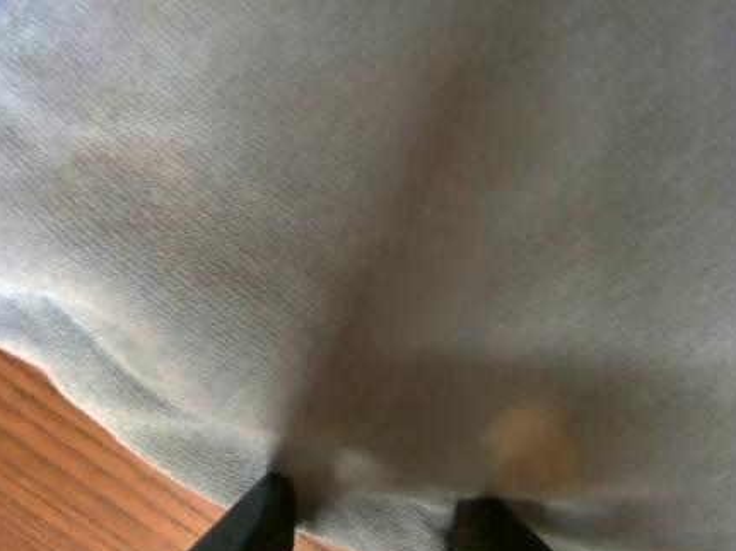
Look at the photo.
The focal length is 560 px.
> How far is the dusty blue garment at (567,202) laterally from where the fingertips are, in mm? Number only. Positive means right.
+26
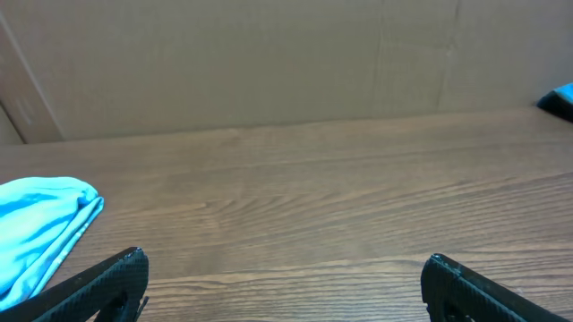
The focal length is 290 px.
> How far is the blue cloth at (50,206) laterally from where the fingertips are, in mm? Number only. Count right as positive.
-290
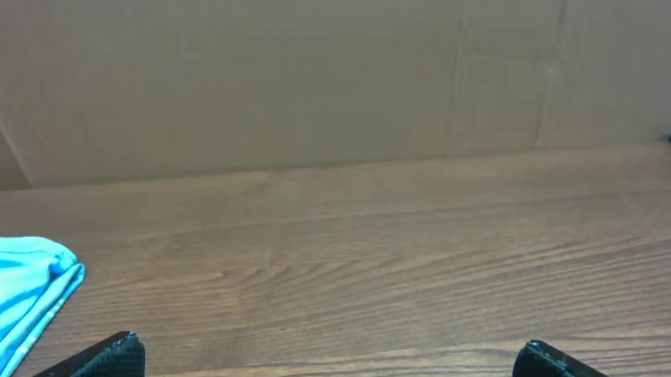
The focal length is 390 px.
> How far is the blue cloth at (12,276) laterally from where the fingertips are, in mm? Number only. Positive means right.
-290
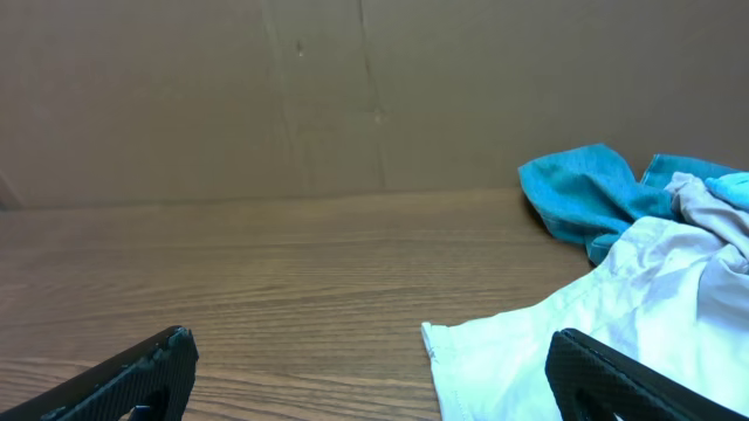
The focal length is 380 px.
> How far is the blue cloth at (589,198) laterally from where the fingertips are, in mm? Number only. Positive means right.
+254
